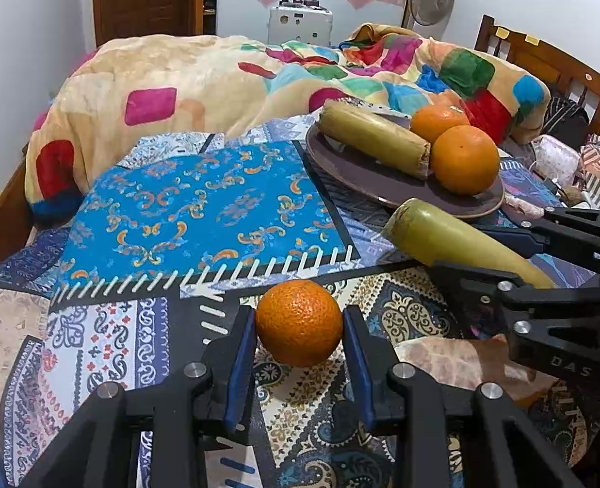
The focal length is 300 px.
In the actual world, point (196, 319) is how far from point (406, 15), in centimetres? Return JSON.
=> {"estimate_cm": 230.5}
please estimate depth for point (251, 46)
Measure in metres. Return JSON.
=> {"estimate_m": 0.699}
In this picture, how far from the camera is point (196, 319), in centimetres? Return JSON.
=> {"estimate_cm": 14.6}
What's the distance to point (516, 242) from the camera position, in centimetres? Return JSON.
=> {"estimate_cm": 14.3}
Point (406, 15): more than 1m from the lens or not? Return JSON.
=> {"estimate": true}
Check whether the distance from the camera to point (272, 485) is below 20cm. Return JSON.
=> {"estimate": true}
